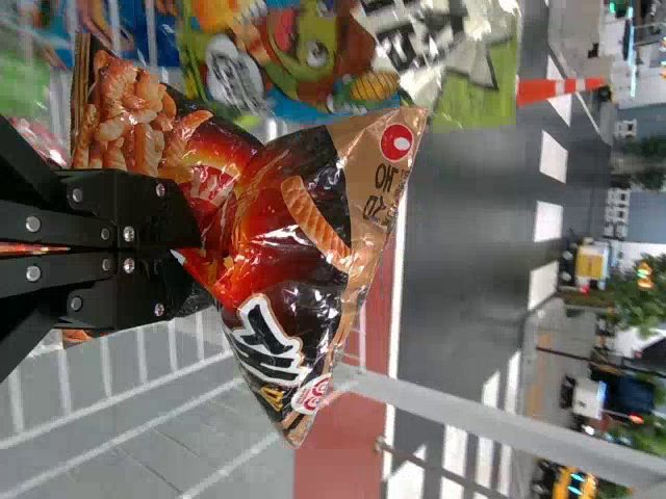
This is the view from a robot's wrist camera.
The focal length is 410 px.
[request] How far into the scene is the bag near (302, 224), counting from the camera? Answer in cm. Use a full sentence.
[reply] Along the camera's viewing axis, the bag near (302, 224) is 14.4 centimetres out.
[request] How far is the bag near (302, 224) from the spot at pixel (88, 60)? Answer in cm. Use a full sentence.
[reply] The estimated distance from the spot at pixel (88, 60) to the bag near (302, 224) is 14.7 centimetres.
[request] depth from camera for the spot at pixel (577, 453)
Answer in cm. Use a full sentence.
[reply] Seen from the camera, the spot at pixel (577, 453) lies at a depth of 23.3 centimetres.
